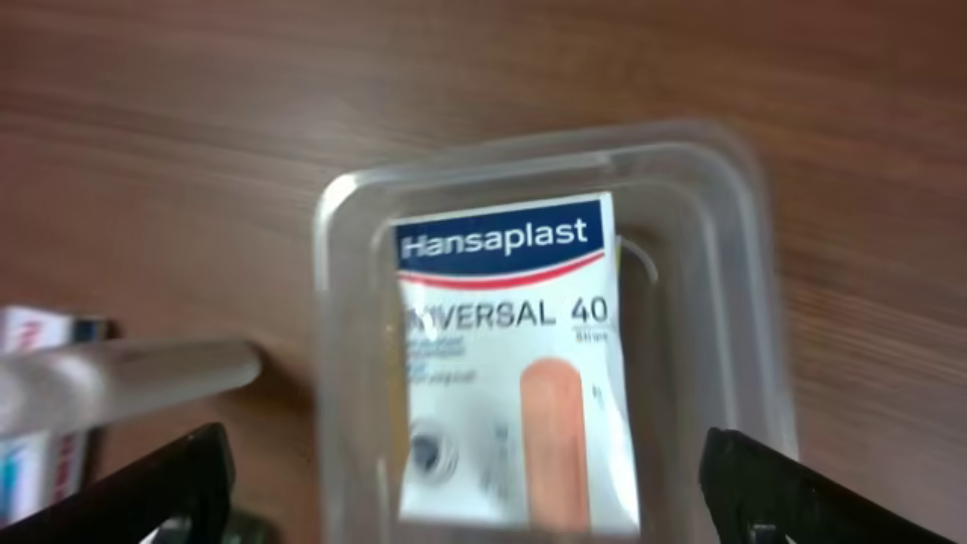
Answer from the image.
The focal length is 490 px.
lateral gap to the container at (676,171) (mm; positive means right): 91
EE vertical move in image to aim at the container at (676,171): up
